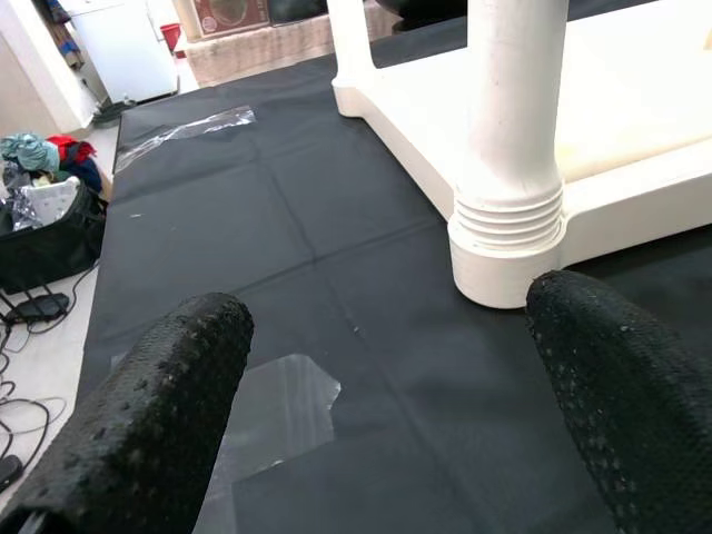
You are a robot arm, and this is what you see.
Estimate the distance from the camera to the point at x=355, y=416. The camera is 192 millimeters from the point at x=355, y=416.
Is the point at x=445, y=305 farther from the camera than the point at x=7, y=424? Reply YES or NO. NO.
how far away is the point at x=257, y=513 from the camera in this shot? Close to 168 millimeters.
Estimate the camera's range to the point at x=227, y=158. Maybe 436 millimeters.
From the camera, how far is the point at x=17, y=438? Roughly 1114 millimeters.
